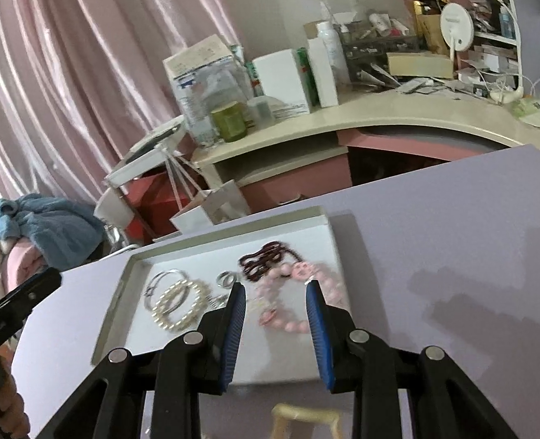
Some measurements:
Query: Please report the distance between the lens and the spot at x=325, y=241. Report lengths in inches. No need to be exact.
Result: 11
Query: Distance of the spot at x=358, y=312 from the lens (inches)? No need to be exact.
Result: 8
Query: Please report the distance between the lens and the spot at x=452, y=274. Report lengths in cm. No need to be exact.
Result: 19
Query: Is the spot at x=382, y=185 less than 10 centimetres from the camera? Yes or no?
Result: no
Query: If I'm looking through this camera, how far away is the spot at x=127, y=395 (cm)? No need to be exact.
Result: 5
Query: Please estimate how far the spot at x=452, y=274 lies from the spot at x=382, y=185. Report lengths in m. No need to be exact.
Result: 0.16
